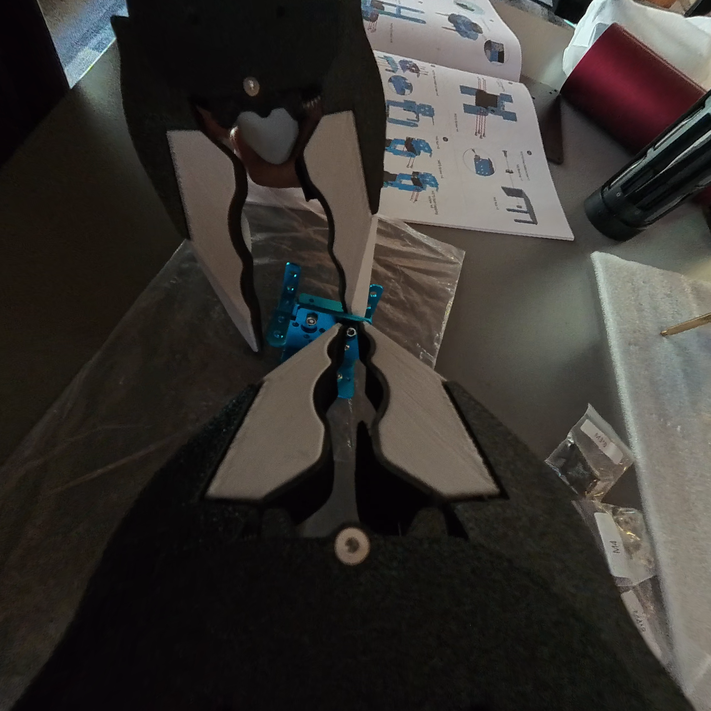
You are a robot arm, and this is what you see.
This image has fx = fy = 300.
> How do the spot at pixel (388, 400) and the spot at pixel (491, 495) compare, which is closer to the camera? Reply in plain English.
Of the spot at pixel (388, 400) and the spot at pixel (491, 495), the shallower in depth is the spot at pixel (491, 495).
> Say which is more distant from the camera: the spot at pixel (118, 155) or the spot at pixel (334, 335). Reply in plain English.
In this photo, of the spot at pixel (118, 155) and the spot at pixel (334, 335), the more distant one is the spot at pixel (118, 155).
> What's the z-distance of the spot at pixel (403, 128) from the camera? A rough figure will do. Reply in plain English.
From the viewpoint of this photo, the spot at pixel (403, 128) is 27 cm away.
> Need depth of the spot at pixel (543, 627) from the camera. A rough figure will do. Reply in plain English.
Relative to the camera, the spot at pixel (543, 627) sits at a depth of 4 cm.
